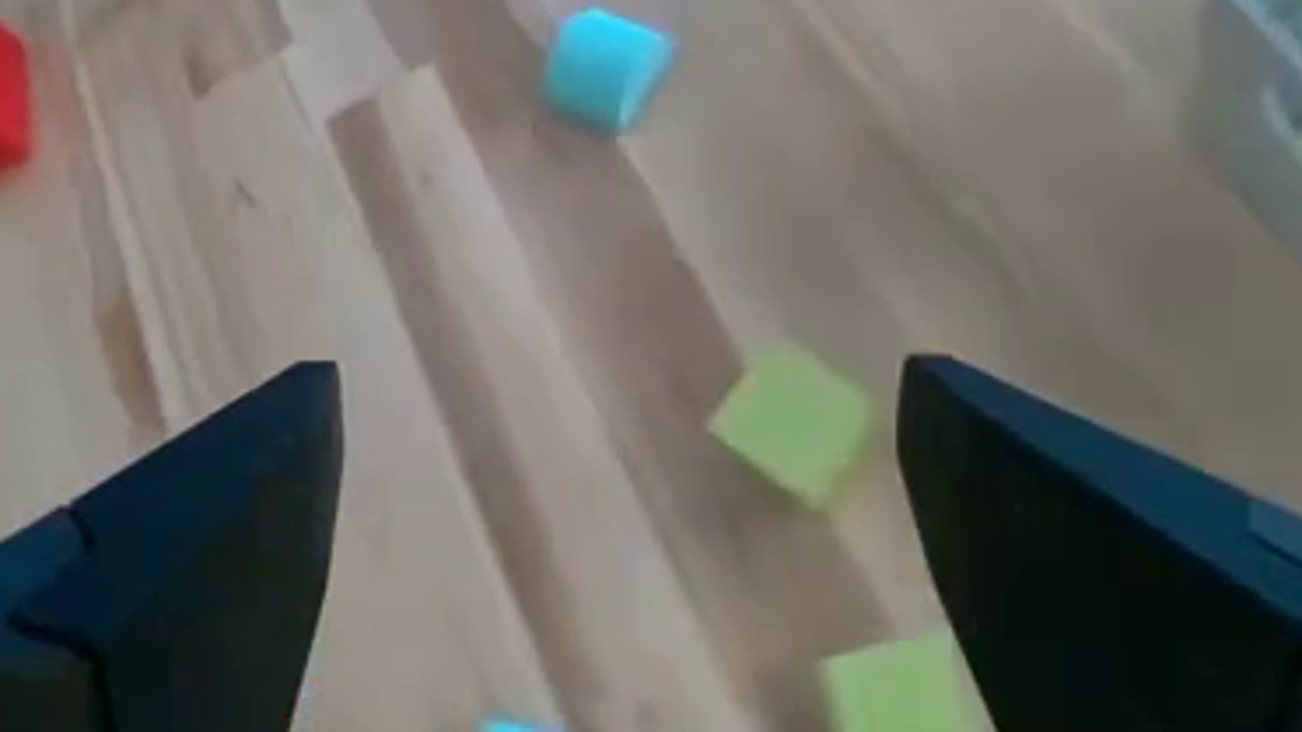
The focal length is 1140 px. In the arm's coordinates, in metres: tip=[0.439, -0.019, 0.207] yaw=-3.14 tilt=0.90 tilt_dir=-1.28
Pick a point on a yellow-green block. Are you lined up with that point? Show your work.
Yellow-green block: at (796, 411)
Going straight down, the gripper lands at: (839, 650)
Error right in the image ≈ -0.003 m
Error up in the image ≈ 0.056 m
Image right, in the arm's axes = (cos(yaw), sin(yaw)) = (cos(-3.14), sin(-3.14)) = (-1.000, -0.002)
Image up, in the arm's axes = (-sin(yaw), cos(yaw)) = (0.002, -1.000)
Move = error right × image right + error up × image up = -0.003 × (-1.000, -0.002) + 0.056 × (0.002, -1.000) = (0.003, -0.056) m
Goal = tip + move = (0.439, -0.019) + (0.003, -0.056) = (0.442, -0.075) m
Distance to move = √(0.003² + (-0.056)²) = 0.056 m
Lined up (within 0.02 m)? 0.056 ≥ 0.02, so no
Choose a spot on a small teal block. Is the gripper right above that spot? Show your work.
Small teal block: at (610, 50)
Going straight down, the gripper lands at: (839, 650)
Error right in the image ≈ -0.049 m
Error up in the image ≈ 0.183 m
Image right, in the arm's axes = (cos(yaw), sin(yaw)) = (cos(-3.14), sin(-3.14)) = (-1.000, -0.002)
Image up, in the arm's axes = (-sin(yaw), cos(yaw)) = (0.002, -1.000)
Move = error right × image right + error up × image up = -0.049 × (-1.000, -0.002) + 0.183 × (0.002, -1.000) = (0.049, -0.183) m
Goal = tip + move = (0.439, -0.019) + (0.049, -0.183) = (0.488, -0.202) m
Distance to move = √(0.049² + (-0.183)²) = 0.189 m
Lined up (within 0.02 m)? 0.189 ≥ 0.02, so no
